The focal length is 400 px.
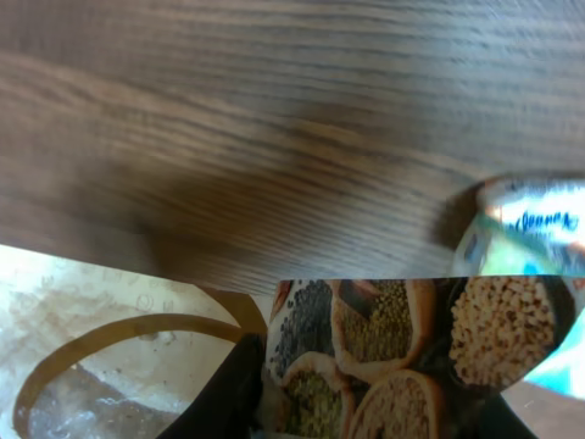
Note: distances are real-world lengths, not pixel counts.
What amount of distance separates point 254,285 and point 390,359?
0.160 metres

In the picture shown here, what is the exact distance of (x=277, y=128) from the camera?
0.189m

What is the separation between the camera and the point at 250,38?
0.178 m

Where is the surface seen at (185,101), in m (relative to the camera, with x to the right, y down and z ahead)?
(-0.050, -0.056, 0.194)

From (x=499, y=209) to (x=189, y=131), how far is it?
0.147 meters

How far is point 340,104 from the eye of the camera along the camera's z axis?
17.9 cm

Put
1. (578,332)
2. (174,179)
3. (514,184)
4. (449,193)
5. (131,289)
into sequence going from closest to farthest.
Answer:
(578,332) → (514,184) → (449,193) → (174,179) → (131,289)

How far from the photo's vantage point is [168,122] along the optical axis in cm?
20.0

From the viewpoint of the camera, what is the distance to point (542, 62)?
0.155 meters

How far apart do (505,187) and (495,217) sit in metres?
0.016

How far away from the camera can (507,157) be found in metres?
0.171

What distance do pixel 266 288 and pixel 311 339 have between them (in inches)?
5.79

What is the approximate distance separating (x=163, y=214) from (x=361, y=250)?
107mm

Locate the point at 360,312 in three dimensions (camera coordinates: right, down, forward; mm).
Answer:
(12, 17, 72)

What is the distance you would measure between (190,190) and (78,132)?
64 millimetres

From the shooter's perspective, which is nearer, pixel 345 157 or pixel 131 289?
pixel 345 157

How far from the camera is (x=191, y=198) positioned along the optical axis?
0.694 ft

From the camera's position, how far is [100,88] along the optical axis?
0.662 feet

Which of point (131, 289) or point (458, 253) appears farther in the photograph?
point (131, 289)

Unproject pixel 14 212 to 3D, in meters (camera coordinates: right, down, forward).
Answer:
(-0.157, -0.004, 0.239)

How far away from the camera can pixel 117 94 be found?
201 millimetres

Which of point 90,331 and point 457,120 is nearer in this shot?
point 457,120

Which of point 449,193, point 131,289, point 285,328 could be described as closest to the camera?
point 285,328
